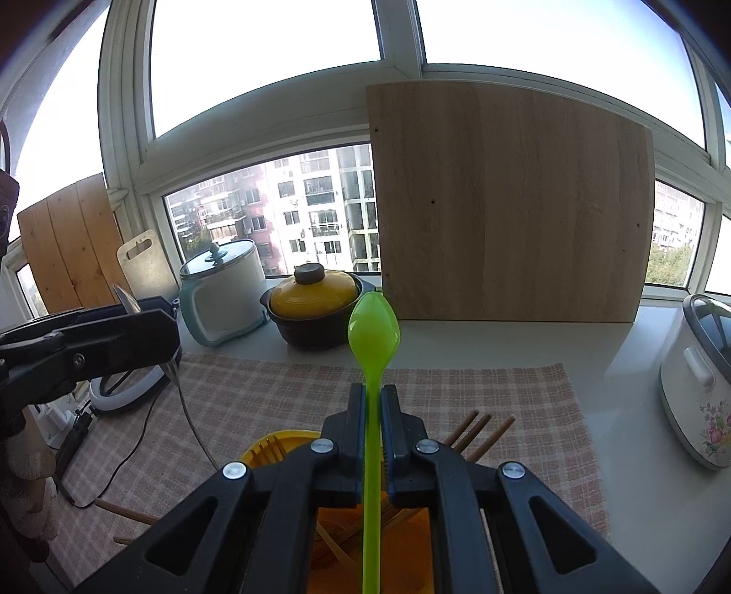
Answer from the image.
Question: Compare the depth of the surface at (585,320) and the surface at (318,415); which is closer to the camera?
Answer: The surface at (318,415)

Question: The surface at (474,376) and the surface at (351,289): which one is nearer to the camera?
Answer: The surface at (474,376)

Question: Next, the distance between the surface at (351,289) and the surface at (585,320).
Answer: 18.0 inches

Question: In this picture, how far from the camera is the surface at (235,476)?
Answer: 2.5 inches

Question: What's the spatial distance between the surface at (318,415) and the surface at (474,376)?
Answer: 8.7 inches

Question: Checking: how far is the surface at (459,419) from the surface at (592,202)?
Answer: 16.5 inches

